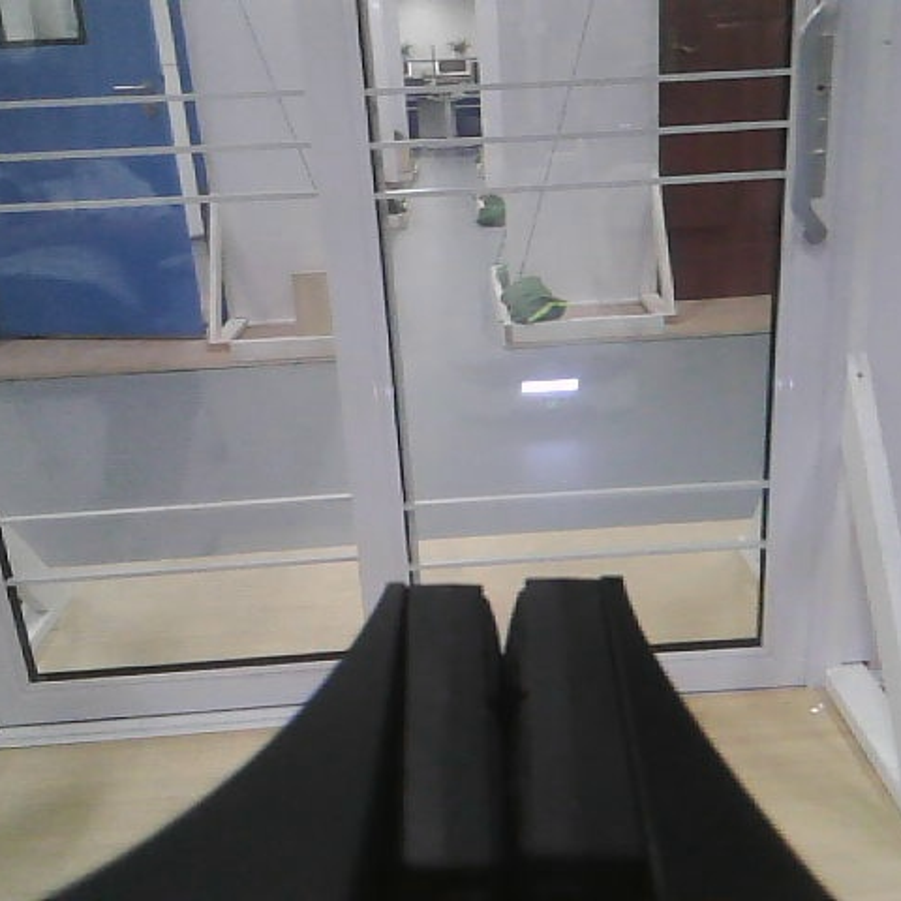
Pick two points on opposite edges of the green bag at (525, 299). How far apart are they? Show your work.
Actual size ≈ 7.0 cm
Opposite edges: (504, 303), (552, 295)
Apparent size = √((552 - 504)² + (303 - 295)²) = 49 px
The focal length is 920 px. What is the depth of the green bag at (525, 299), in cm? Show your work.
Distance = focal length · actual size / apparent size = 920 · 7.0 / 49 = 131.4 cm
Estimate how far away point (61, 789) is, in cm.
139.6
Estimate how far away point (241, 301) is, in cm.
133.5
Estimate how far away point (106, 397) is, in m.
1.379
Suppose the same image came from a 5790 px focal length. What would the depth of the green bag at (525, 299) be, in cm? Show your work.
Distance = focal length · actual size / apparent size = 5790 · 7.0 / 49 = 827.1 cm
